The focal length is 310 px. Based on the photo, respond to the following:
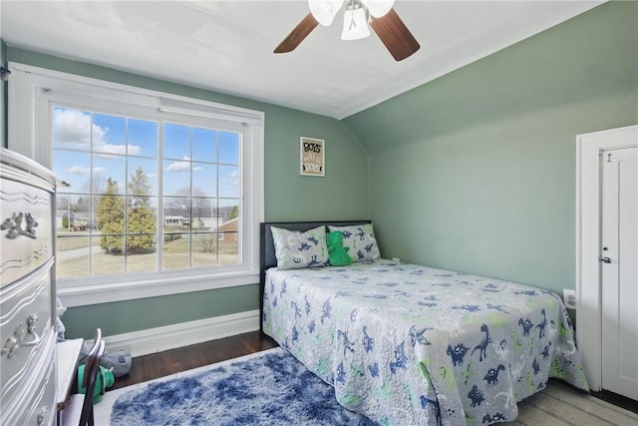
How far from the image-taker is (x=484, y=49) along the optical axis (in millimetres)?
2258

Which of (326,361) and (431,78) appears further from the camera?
(431,78)

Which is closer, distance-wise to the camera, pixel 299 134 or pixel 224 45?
pixel 224 45

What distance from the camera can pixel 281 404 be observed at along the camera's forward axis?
1966 millimetres

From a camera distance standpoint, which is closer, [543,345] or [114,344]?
[543,345]

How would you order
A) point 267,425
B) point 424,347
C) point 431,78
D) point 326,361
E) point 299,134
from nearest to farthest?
point 424,347 < point 267,425 < point 326,361 < point 431,78 < point 299,134

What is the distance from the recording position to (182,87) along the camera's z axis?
2887 millimetres

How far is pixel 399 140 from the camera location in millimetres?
3574

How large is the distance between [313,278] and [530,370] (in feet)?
5.24

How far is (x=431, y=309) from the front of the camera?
5.96 ft

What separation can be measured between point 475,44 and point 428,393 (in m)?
2.25

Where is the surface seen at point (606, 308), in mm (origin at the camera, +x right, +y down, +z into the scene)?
(1934, 644, 2082)

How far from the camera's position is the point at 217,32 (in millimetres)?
2057

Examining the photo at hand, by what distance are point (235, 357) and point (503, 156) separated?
286cm

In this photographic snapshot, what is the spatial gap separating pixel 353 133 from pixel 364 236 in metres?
1.36

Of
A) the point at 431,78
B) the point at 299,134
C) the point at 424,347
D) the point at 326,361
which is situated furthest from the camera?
the point at 299,134

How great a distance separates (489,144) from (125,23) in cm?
291

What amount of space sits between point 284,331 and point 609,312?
2377 mm

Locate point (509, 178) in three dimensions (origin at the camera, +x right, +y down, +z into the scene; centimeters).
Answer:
(161, -29, 260)

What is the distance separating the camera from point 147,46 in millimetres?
2232

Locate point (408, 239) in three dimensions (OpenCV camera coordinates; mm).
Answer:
(1021, 308, 3541)

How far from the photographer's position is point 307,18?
4.91 feet

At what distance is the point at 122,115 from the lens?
268cm
